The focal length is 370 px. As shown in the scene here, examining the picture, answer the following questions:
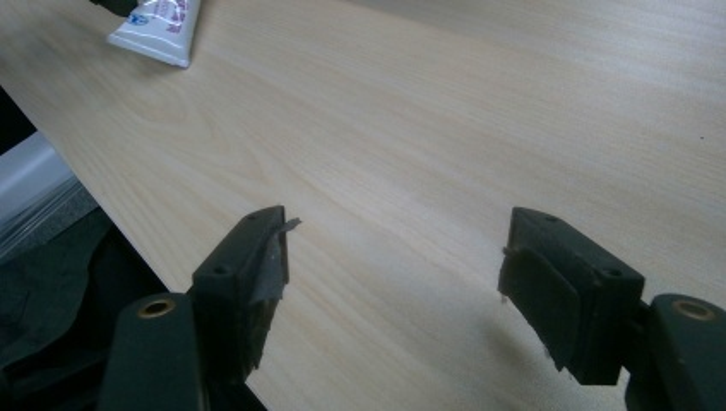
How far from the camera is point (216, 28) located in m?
0.251

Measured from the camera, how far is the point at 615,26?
169mm

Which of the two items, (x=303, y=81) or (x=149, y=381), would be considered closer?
(x=149, y=381)

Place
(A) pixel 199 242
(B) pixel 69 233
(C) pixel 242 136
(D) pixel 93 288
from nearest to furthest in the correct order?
1. (A) pixel 199 242
2. (C) pixel 242 136
3. (D) pixel 93 288
4. (B) pixel 69 233

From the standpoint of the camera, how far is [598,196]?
0.430 ft

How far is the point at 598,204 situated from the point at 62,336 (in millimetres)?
372

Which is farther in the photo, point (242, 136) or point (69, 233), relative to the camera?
point (69, 233)

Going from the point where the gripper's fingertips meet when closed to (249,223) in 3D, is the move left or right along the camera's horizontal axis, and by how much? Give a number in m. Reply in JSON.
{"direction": "left", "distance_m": 0.036}

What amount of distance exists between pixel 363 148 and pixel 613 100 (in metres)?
0.104

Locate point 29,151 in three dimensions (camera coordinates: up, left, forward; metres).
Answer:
(0.124, 0.770, 0.856)

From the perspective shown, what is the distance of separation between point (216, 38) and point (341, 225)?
0.175 m

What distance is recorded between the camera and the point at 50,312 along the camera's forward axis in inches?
11.90

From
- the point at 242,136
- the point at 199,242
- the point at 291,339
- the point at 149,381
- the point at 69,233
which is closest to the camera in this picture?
the point at 149,381

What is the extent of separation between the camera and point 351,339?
0.127 m

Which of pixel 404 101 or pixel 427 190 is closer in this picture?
pixel 427 190

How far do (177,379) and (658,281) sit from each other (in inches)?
5.20

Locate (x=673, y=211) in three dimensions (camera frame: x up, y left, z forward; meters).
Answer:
(-0.002, -0.103, 0.123)

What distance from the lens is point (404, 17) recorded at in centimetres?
20.8

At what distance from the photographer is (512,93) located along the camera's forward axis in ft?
0.537

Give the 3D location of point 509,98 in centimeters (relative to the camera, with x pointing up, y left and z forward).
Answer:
(4.7, -6.4, 16.2)

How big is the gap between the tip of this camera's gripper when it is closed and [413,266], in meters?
0.029

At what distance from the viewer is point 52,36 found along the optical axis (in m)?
0.305

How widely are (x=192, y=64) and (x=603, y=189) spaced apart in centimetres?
23.6

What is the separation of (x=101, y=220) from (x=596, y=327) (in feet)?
1.352

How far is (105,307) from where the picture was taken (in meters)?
0.309

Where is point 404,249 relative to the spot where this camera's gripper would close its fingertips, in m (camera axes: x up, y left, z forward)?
(-0.010, -0.007, 0.027)

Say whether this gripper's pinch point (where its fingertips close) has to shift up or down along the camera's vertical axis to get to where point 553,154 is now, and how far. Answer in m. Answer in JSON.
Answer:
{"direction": "up", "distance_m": 0.026}
